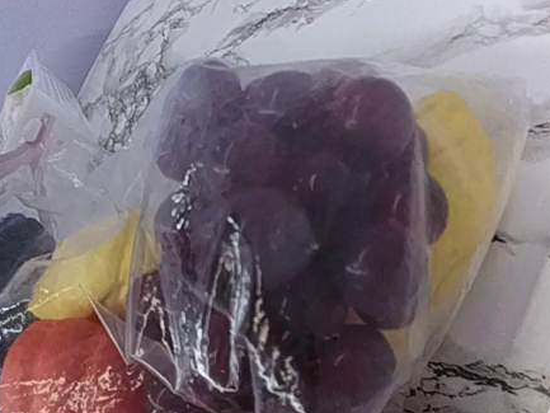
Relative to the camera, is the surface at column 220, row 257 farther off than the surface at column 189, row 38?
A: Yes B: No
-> B: No
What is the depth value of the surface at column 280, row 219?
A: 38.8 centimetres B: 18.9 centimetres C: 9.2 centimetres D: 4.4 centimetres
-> C: 9.2 centimetres
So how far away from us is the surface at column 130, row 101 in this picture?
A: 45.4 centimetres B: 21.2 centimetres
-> A: 45.4 centimetres
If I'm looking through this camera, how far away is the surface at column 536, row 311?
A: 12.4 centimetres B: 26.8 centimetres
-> A: 12.4 centimetres
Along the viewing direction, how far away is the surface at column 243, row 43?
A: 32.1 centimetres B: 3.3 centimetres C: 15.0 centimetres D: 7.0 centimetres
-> A: 32.1 centimetres
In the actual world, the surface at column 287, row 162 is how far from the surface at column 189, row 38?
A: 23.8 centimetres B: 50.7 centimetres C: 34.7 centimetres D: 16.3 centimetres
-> C: 34.7 centimetres
